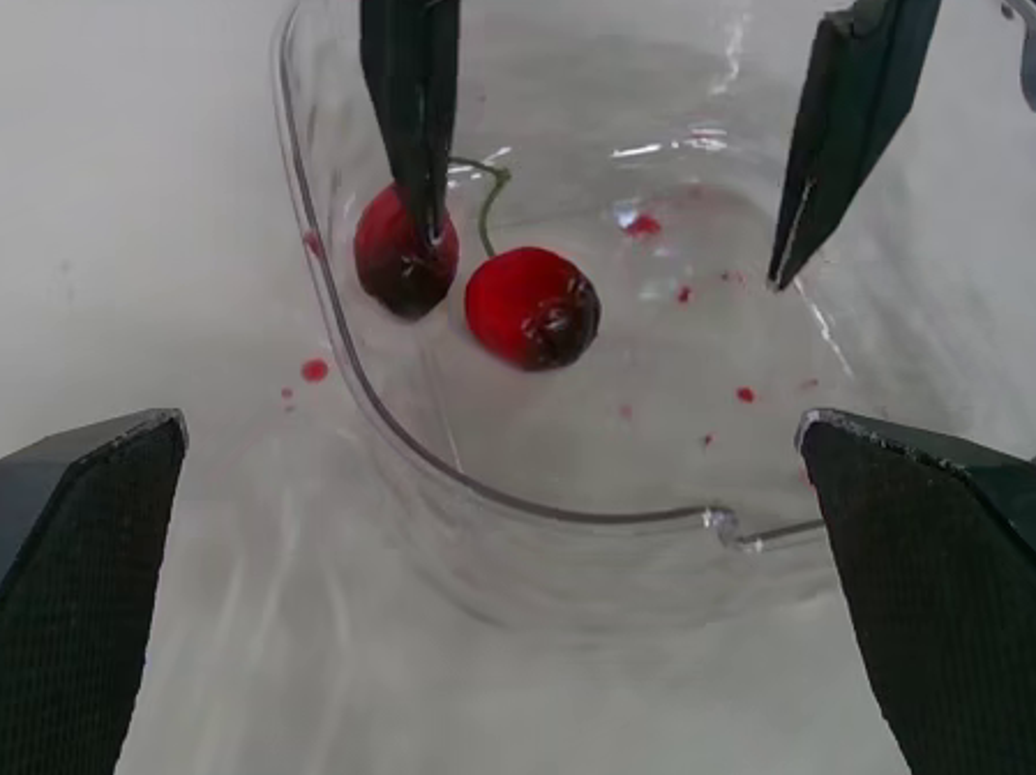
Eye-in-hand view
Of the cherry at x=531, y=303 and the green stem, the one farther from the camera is the green stem.
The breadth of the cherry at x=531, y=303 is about 1.4 inches.
